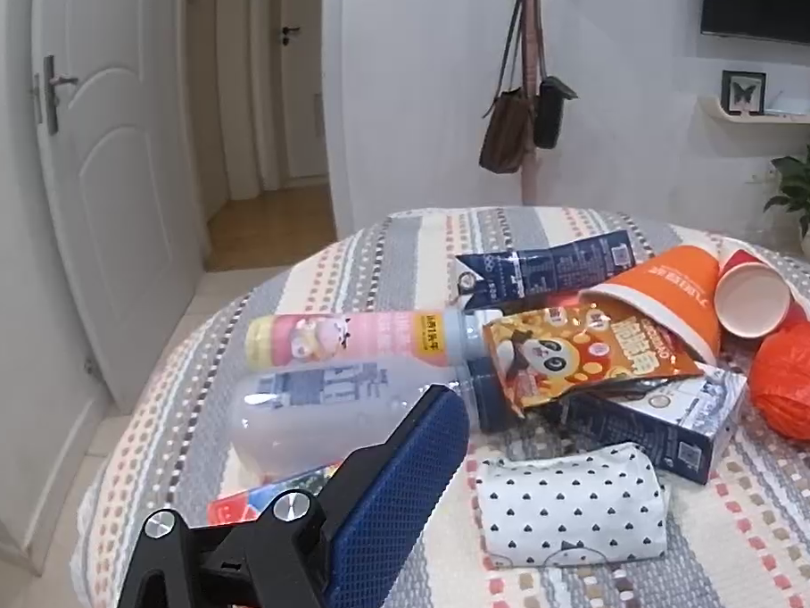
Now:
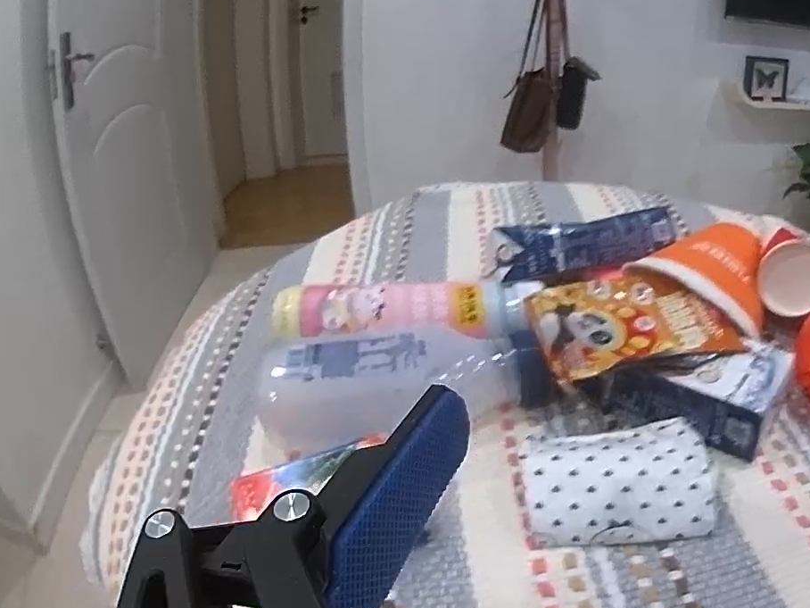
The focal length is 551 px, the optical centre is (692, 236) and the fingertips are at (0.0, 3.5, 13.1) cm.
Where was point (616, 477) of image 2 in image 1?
[568, 501]
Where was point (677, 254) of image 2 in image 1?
[633, 279]
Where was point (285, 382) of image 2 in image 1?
[256, 410]
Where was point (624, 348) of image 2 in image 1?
[576, 374]
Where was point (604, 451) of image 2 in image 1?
[557, 475]
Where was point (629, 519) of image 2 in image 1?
[581, 541]
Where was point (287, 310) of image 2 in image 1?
[259, 339]
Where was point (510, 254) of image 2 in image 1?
[471, 281]
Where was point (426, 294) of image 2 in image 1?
[390, 322]
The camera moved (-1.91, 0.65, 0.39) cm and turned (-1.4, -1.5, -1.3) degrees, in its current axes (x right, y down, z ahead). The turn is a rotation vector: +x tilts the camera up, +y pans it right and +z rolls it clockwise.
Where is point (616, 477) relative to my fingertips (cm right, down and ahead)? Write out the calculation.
In image 1: (568, 501)
Lens distortion: too large to triangulate
Depth ≈ 22.2 cm
Right of the camera ≈ -3.3 cm
Down from the camera ≈ 10.5 cm
From the fingertips = (right, down, depth) − fingertips = (-3.3, 10.5, 22.2) − (0.0, 3.5, 13.1) = (-3.3, 7.0, 9.1) cm
Between the fingers? no
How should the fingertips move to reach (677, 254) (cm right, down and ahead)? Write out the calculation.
In image 1: (633, 279)
Lens distortion: small
Corrected for the turn = (633, 279) rotated by (1.4, 1.5, 1.3) degrees = (647, 264)
Shift in x = 647 − 677 = -30 px
Pixels from centre = 647 − 692 = -45 px
Depth = (focal length × move right − pixels from centre × move ahead) / shift = (551 × (-1.91) − (-45) × 0.39) / (-30) = (-1052.41 − (-17.55)) / (-30) = -1034.86 / (-30) = 34.5 cm
Right of the camera = (x − centre x) × depth / focal length = (677 − 692) × 34.5 / 551 = -0.9 cm
Down from the camera = (y − centre y) × depth / focal length = (254 − 236) × 34.5 / 551 = 1.1 cm
From the fingertips = (right, down, depth) − fingertips = (-0.9, 1.1, 34.5) − (0.0, 3.5, 13.1) = (-0.9, -2.4, 21.4) cm
Between the fingers? no
